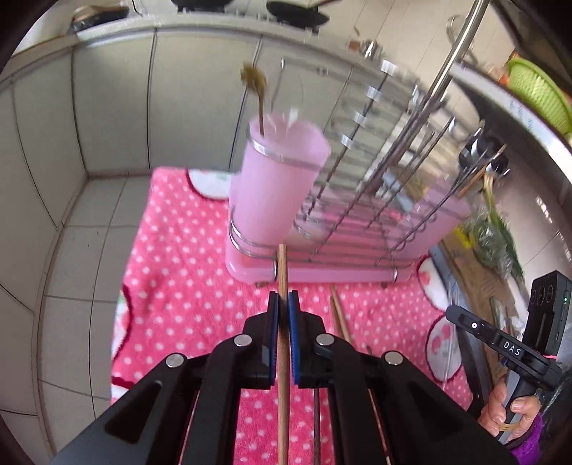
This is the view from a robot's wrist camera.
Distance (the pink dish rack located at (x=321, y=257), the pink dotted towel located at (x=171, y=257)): 173 mm
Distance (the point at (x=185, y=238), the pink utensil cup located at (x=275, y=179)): 156 mm
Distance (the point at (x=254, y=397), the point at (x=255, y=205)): 178 mm
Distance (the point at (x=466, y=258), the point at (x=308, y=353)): 537 mm
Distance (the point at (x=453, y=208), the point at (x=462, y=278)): 275 mm
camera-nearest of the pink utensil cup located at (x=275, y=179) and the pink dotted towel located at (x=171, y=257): The pink utensil cup
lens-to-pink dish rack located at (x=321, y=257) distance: 252 mm
